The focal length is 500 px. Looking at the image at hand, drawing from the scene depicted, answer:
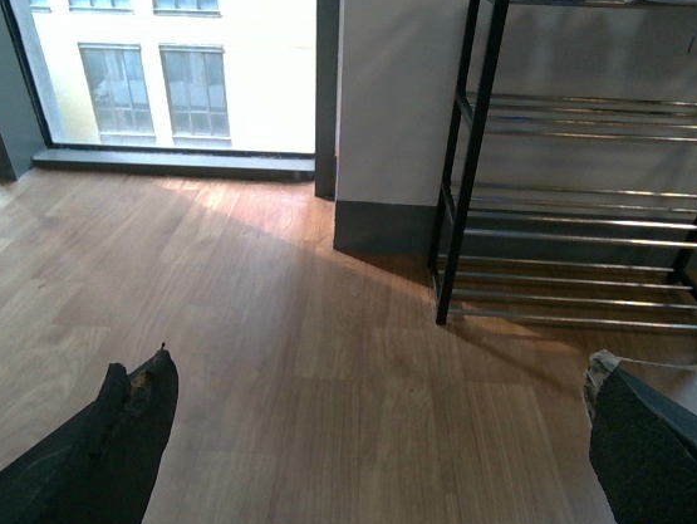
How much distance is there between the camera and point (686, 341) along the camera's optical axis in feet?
2.847

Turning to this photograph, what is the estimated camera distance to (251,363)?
79.5 cm

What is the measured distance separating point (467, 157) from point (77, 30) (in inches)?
47.67

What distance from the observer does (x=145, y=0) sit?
4.284 feet

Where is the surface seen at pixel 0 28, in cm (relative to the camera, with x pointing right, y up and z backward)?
(-90.6, 60.9, -126.3)

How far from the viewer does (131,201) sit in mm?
1262

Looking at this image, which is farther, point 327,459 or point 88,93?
point 88,93

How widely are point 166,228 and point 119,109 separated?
542 millimetres

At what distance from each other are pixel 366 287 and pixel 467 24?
488mm

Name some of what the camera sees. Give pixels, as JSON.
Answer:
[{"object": "shoe rack", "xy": [584, 207]}]

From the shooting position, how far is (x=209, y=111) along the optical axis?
4.768ft

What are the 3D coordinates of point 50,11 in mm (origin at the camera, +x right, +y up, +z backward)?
(-807, 677, -1319)

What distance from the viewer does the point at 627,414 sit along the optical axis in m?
0.086

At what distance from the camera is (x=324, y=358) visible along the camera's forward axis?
810mm

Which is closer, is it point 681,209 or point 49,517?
point 49,517

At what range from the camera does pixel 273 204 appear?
1.264 m

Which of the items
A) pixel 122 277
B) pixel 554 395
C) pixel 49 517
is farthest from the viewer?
pixel 122 277

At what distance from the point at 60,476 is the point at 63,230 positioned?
1.244 m
